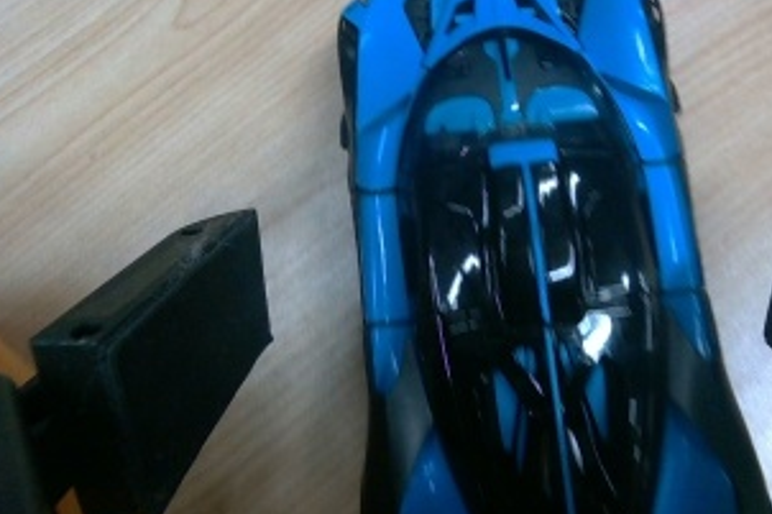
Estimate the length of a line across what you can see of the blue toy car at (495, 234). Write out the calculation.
Actual size ≈ 6.2 cm
Edge pixels: (358, 243), (692, 223)
Size in pixels = sqrt((692 - 358)^2 + (243 - 223)^2) = 335 px
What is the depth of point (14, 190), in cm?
13.4
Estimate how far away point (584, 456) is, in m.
0.087
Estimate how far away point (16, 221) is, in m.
0.133
